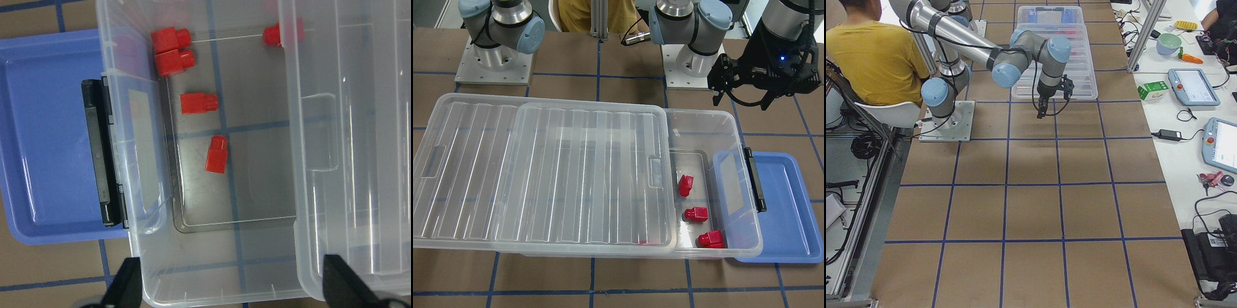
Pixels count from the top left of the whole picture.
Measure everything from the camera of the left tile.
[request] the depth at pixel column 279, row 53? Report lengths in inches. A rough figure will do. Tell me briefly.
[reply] The distance between the lens and pixel column 279, row 53 is 19 in.
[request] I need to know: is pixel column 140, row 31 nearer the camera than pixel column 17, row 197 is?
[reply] Yes
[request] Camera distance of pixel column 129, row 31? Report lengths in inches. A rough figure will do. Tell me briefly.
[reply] Pixel column 129, row 31 is at a depth of 15 in.
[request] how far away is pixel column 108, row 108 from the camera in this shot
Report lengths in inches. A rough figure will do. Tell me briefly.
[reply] Pixel column 108, row 108 is at a depth of 13 in.
